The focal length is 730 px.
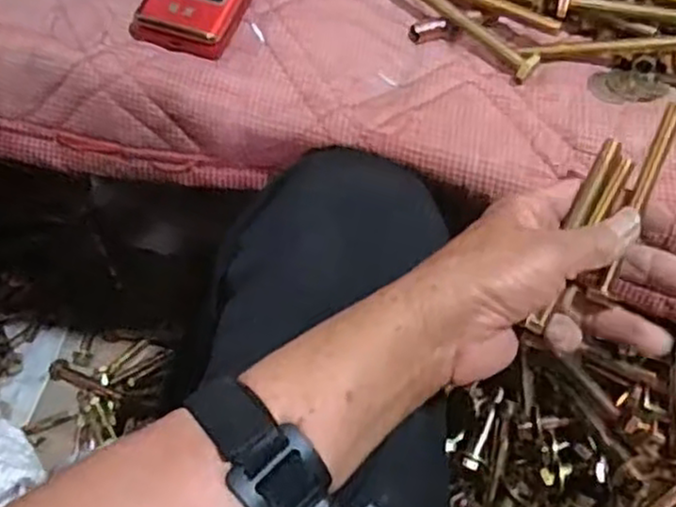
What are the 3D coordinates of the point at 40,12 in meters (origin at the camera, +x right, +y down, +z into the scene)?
(-0.184, -0.149, 0.448)

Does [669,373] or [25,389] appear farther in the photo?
[25,389]

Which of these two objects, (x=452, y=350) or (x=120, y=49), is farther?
(x=120, y=49)

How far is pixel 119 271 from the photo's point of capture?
900 mm

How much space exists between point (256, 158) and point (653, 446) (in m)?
0.297

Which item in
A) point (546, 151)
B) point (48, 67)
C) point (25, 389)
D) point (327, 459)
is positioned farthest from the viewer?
point (25, 389)

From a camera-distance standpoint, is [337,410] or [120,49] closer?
[337,410]

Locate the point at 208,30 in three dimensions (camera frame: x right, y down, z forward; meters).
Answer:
(-0.076, -0.131, 0.426)

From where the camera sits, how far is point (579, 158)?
40.3 cm

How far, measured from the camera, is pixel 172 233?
2.958ft

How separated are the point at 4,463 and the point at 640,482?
0.343 m

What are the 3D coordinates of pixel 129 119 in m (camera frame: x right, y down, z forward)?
(-0.129, -0.083, 0.449)

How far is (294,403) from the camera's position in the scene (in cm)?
30.4

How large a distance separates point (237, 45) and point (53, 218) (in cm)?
55.0

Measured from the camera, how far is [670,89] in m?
0.422

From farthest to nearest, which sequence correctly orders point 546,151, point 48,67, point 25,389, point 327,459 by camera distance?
1. point 25,389
2. point 48,67
3. point 546,151
4. point 327,459

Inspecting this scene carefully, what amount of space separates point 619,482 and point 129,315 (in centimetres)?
61.9

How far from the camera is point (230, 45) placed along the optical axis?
44.7cm

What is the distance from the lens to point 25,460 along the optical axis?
338 millimetres

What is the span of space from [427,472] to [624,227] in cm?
17.7

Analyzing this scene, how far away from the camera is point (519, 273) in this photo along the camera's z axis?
329 mm

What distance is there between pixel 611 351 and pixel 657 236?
11.1 cm

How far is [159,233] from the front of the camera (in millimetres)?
902
